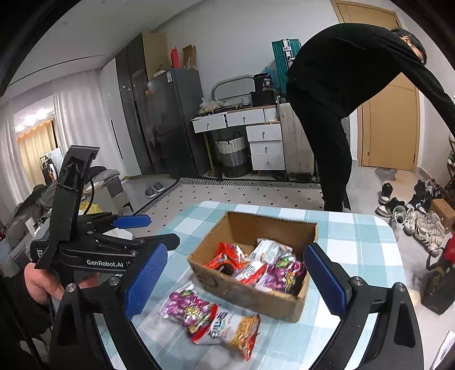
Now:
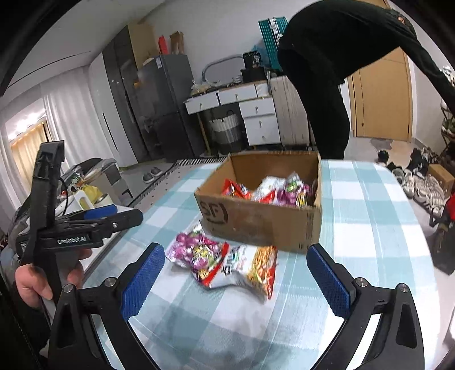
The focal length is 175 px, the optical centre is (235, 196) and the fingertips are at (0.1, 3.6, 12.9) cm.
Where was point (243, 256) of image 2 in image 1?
[228, 325]
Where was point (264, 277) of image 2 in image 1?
[244, 344]
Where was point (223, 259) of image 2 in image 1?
[210, 323]
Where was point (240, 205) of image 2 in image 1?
[229, 282]
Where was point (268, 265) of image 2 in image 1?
[249, 334]
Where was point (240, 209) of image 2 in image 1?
[229, 284]
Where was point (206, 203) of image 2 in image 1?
[198, 271]
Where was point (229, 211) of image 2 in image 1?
[219, 282]
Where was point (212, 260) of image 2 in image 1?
[201, 318]
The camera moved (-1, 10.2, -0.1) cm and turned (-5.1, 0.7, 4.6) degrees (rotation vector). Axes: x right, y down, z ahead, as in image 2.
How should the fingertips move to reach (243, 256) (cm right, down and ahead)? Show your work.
In image 1: (228, 325)
Lens distortion: too large to triangulate
Estimated depth ≈ 25.2 cm
Right of the camera ≈ 1.2 cm
Down from the camera ≈ 9.0 cm
Offset = (right, down, depth) - fingertips = (1.2, 9.0, 25.2) - (0.1, 3.6, 12.9) = (1.1, 5.4, 12.3) cm
Would closing now pinch that exact spot? no
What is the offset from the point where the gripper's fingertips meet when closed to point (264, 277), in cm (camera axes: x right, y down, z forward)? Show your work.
In image 1: (244, 344)
Lens distortion: too large to triangulate
Estimated depth ≈ 22.5 cm
Right of the camera ≈ 4.1 cm
Down from the camera ≈ 11.4 cm
Offset = (right, down, depth) - fingertips = (4.1, 11.4, 22.5) - (0.1, 3.6, 12.9) = (4.0, 7.8, 9.6) cm
Would closing now pinch that exact spot? no
